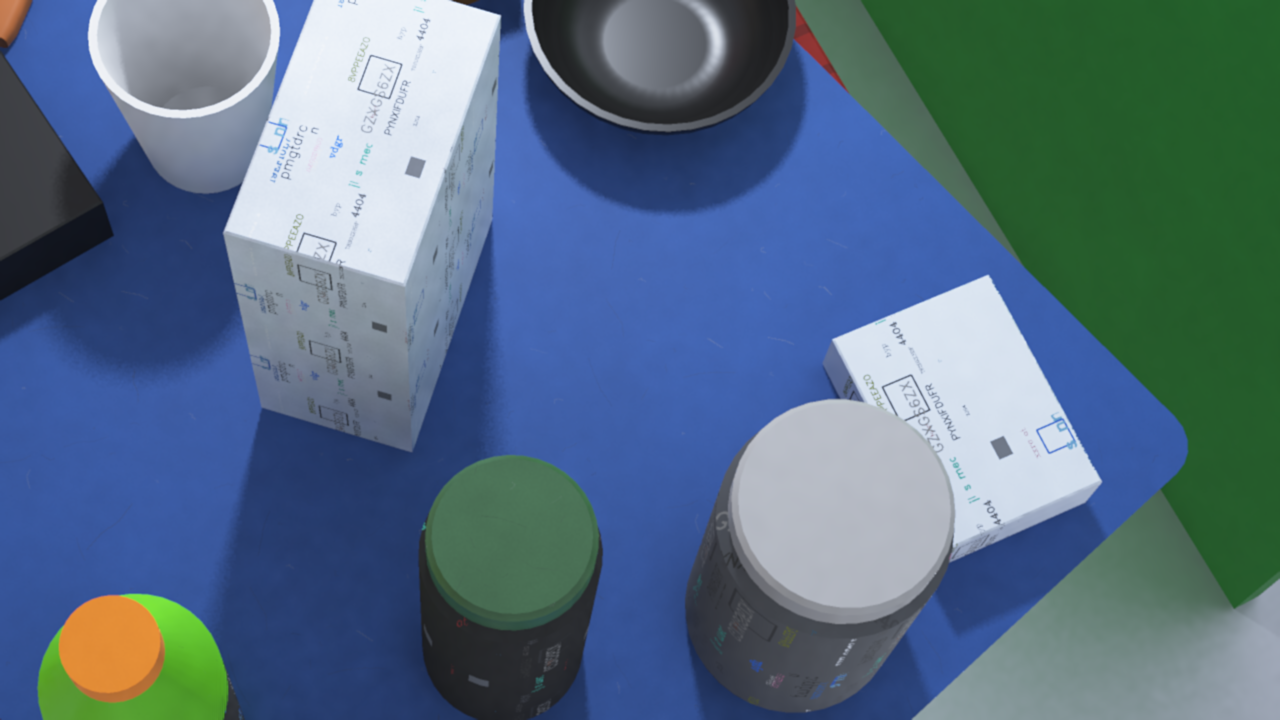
The distance from the camera to the jar seen at (507, 586) is 75.1 centimetres.
Seen from the camera, the bottle seen at (135, 665) lies at a depth of 71.3 centimetres.
The bottle seen at (135, 665) and the box seen at (971, 409) are 35.1 centimetres apart.
The scene depth at the box seen at (971, 409) is 91.4 centimetres.
From where the picture was taken, pixel (744, 574) is about 78.6 centimetres away.
